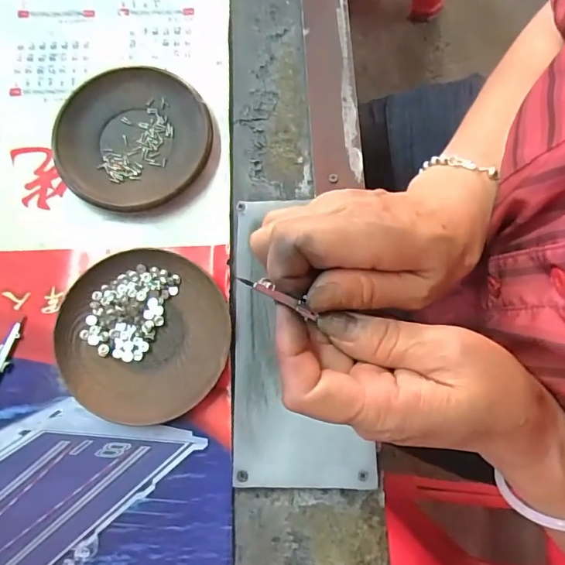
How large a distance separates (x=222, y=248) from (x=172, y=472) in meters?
0.16

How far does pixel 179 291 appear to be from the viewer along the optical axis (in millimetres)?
324

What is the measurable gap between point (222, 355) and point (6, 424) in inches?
6.07

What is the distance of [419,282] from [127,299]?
0.659 ft

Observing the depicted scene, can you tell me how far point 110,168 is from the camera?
0.35 m

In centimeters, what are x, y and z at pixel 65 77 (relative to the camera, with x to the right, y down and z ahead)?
(-17.4, -16.5, 37.1)

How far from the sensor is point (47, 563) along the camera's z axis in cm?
29.5

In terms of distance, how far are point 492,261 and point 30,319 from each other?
0.30 metres

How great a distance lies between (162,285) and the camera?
32.1cm

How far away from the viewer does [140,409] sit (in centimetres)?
30.3

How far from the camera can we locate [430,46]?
1.18 metres

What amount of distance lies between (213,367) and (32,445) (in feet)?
0.44

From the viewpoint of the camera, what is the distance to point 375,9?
1.12m

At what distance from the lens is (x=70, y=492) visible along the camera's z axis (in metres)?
0.30

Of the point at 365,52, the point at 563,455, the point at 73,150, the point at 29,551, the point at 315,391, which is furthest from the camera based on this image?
the point at 365,52

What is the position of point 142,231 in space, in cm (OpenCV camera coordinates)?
(-10.4, -3.8, 34.4)

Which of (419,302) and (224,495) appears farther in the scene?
(224,495)

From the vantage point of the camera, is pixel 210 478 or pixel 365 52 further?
pixel 365 52

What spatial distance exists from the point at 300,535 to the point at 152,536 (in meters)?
0.10

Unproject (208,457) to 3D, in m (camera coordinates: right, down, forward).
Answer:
(-0.049, 0.117, 0.308)

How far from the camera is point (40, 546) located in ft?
0.97

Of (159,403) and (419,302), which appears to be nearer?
(419,302)

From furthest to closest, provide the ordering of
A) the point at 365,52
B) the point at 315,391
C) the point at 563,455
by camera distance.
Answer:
the point at 365,52, the point at 563,455, the point at 315,391
